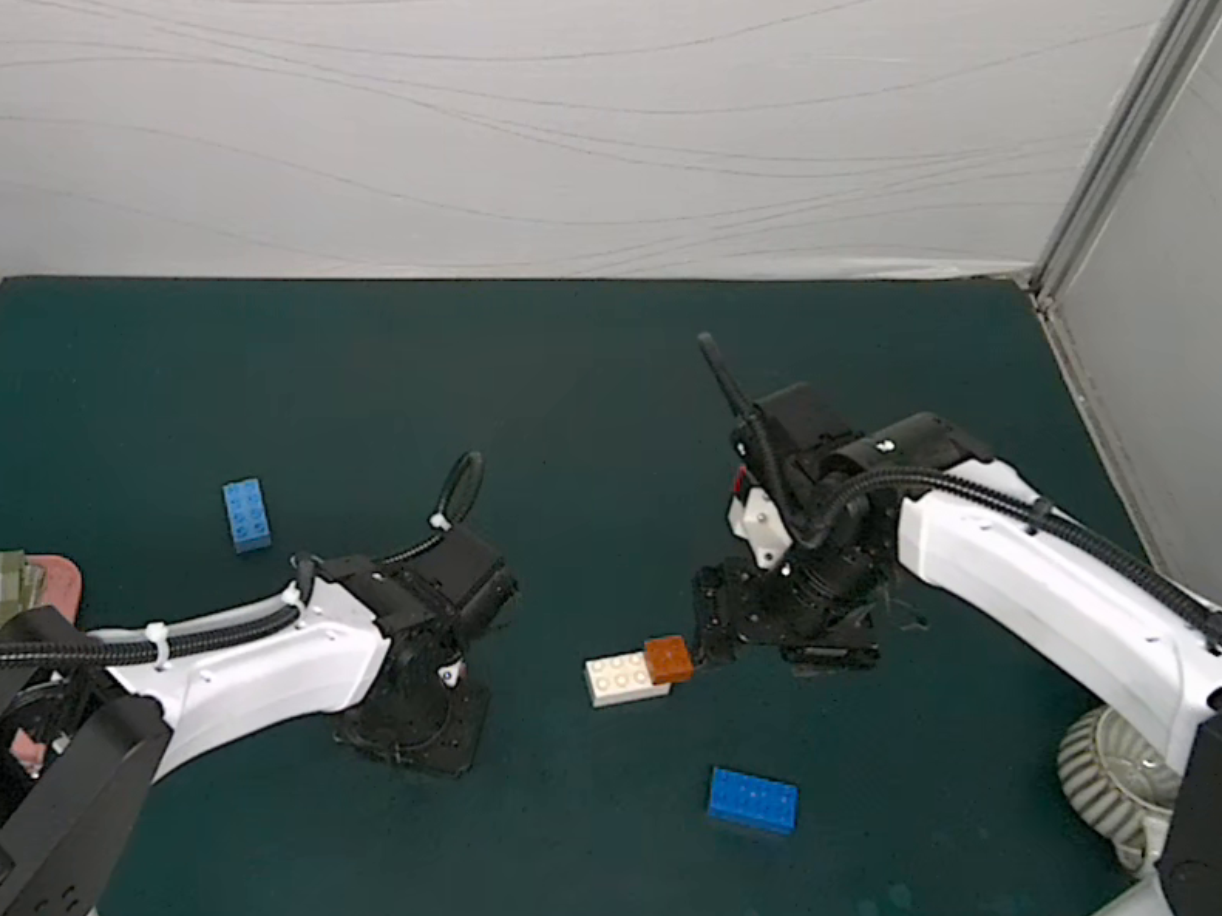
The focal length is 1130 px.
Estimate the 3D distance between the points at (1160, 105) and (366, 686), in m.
0.944
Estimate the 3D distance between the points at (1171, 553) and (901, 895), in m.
0.484
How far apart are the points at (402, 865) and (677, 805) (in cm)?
21.7
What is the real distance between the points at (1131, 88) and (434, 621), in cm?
88.8
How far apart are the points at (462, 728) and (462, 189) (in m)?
0.596
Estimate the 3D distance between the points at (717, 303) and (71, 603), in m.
0.741
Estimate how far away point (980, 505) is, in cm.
57.5
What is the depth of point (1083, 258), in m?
1.224
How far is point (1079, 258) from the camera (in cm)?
122.4
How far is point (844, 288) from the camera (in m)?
1.259
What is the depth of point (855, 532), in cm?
62.8
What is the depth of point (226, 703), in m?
0.528
